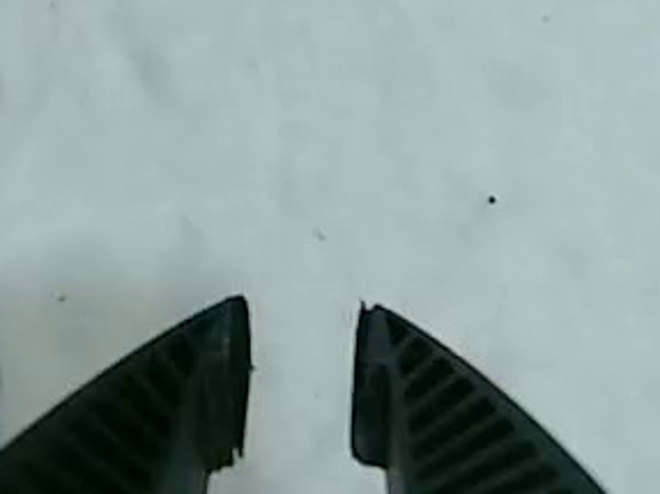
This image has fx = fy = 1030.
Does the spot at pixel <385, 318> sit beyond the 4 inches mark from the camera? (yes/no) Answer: Yes
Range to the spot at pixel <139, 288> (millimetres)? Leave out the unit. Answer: 151
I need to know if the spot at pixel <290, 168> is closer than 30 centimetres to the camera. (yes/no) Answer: Yes
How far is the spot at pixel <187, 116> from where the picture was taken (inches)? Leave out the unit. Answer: 6.2
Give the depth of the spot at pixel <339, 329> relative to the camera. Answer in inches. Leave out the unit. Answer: 6.1
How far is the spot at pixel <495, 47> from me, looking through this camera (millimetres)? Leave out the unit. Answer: 165
